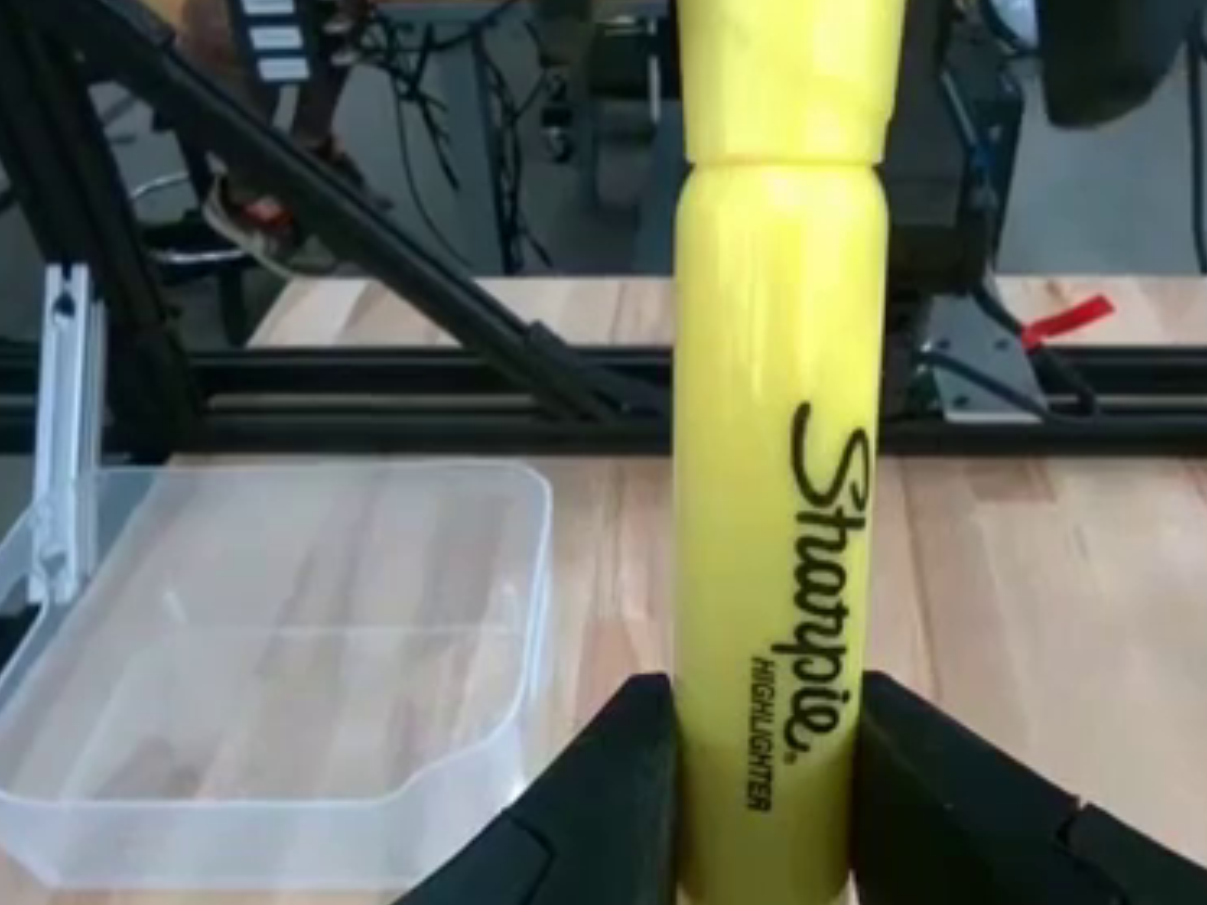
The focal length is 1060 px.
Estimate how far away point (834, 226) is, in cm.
7.7
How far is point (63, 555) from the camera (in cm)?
46.9
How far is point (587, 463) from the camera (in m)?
0.53
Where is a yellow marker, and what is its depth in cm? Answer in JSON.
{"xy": [795, 30], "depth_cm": 7.3}
